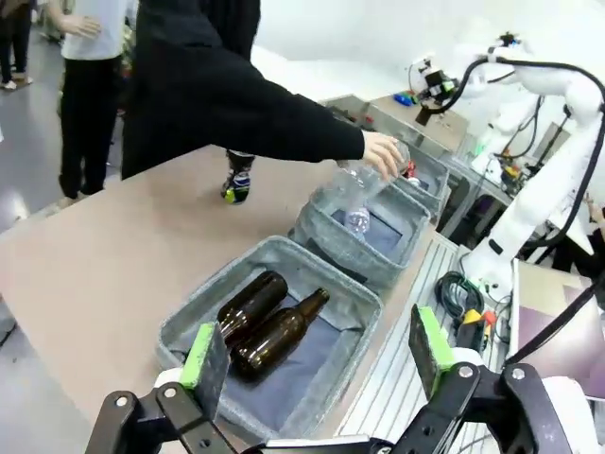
Depth of point 335,341 from the viewer (mm)?
Answer:
529 millimetres
What is the depth value of point 33,292 (mm)?
Answer:
404 millimetres
How far away from the viewer does point 24,149 sit (mm)?
Answer:
1696 millimetres
For this photo, is point 257,440 or point 462,189 closer to the camera?
Answer:
point 257,440
what depth is point 394,352 at
Give it in mm.
Answer:
746 millimetres
How far does the camera sit from point 244,227 (mm)?
Answer:
667 millimetres
Please determine how far apart point 462,189 and point 24,149 are. Give it in mm.
Answer:
2922 millimetres
Point 394,352 is how far from point 335,341 (mm)?
Answer:
290 millimetres
